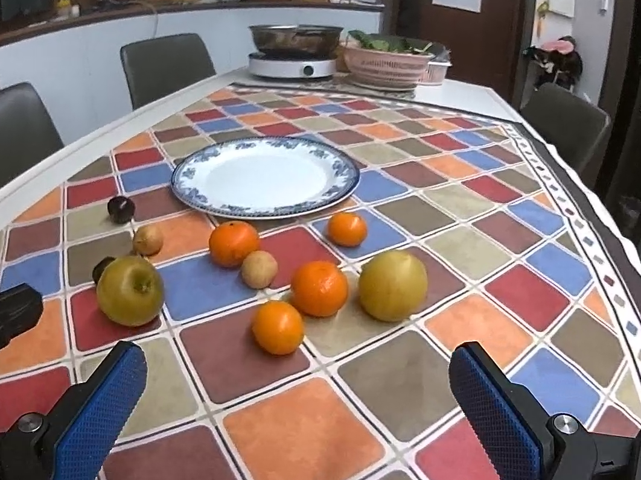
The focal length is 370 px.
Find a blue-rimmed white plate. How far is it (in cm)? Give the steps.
Position in the image: (253, 176)
Edge pixels: (171, 178), (358, 178)
Apparent span = 358 - 171 = 187 px
Real span ≈ 21.5 cm
Depth = focal length × real span / apparent span = 370 × 21.5 / 187 = 42.5 cm
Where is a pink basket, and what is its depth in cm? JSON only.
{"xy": [381, 67], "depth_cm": 82.3}
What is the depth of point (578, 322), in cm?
24.7
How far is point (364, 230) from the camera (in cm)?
32.0
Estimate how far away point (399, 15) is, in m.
2.100
